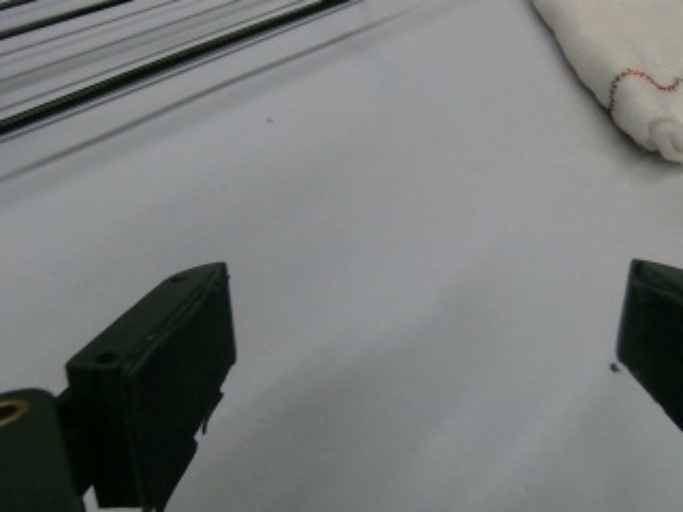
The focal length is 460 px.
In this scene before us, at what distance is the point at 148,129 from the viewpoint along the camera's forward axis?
7.52 inches

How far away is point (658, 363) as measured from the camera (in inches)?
3.09

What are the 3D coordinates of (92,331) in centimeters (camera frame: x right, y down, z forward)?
(-7.3, 2.2, 14.2)

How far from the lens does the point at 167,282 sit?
8.6cm

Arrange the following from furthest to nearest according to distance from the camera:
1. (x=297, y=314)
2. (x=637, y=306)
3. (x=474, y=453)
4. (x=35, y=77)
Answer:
(x=35, y=77) > (x=297, y=314) > (x=474, y=453) > (x=637, y=306)

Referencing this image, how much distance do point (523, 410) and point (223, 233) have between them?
11.2 cm

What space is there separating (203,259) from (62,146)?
3.16 inches

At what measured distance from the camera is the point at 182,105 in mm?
200

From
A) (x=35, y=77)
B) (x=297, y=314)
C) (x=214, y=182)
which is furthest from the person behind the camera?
(x=35, y=77)

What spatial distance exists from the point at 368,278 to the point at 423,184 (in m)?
0.048

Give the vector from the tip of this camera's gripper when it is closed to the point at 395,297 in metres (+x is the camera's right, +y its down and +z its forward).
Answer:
(0.000, 0.006, 0.036)

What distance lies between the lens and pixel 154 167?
180 mm

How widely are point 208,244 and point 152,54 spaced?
0.373ft

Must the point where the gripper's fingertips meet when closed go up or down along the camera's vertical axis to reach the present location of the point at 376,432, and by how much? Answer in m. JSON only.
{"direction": "down", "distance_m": 0.041}

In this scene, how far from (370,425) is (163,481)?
6.8 cm

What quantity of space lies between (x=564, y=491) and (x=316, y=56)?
20.0 centimetres

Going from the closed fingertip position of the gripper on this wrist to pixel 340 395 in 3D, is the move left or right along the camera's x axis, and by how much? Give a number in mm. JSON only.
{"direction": "left", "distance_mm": 18}

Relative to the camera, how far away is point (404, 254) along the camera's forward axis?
15.8cm

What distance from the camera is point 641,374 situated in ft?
0.272

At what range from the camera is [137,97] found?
20.2 centimetres

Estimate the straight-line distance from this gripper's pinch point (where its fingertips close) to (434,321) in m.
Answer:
0.036

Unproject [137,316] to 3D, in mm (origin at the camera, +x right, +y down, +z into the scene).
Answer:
(-32, 10, 75)

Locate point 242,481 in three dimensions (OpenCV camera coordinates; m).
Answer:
(-0.025, 0.057, 0.120)

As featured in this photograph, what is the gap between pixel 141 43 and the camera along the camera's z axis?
0.223m

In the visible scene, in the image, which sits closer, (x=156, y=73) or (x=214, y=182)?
(x=214, y=182)

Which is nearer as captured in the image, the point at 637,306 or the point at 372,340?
the point at 637,306

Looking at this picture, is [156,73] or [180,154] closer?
[180,154]
